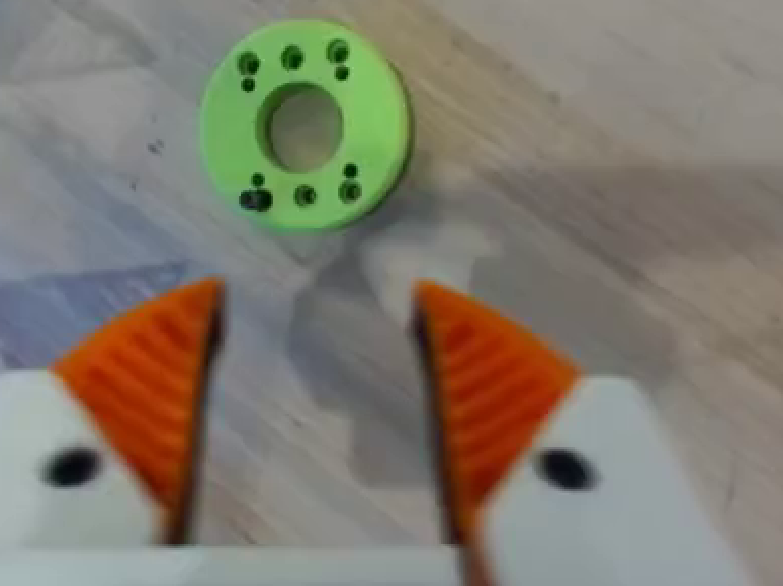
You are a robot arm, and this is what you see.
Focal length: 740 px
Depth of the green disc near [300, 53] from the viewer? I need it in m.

0.313 m.

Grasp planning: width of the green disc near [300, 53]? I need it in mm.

88 mm.

